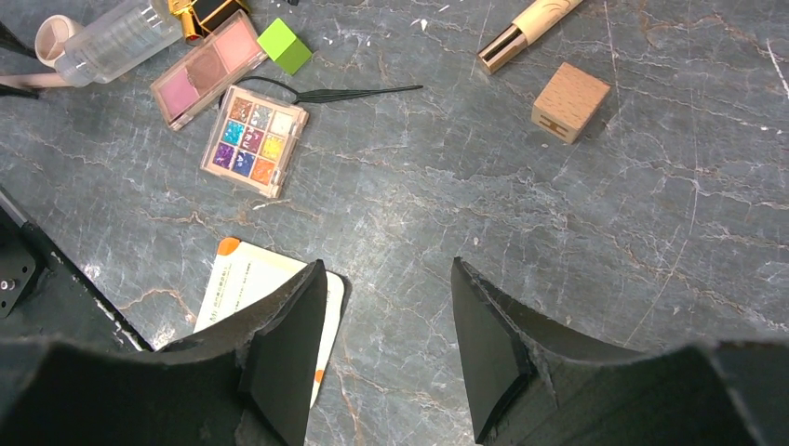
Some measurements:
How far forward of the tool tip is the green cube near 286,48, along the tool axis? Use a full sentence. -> In the pointing direction, the distance still to close between the jaws and the green cube near 286,48 is 198 millimeters.
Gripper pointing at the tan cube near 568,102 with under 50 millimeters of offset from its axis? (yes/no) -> no
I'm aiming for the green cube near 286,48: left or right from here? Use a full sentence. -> In this image, the green cube near 286,48 sits on the gripper's left.
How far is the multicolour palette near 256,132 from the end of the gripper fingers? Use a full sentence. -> The separation between the fingertips and the multicolour palette near 256,132 measures 207 millimeters.
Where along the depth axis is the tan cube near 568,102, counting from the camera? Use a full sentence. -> The tan cube near 568,102 is at a depth of 224 millimeters.
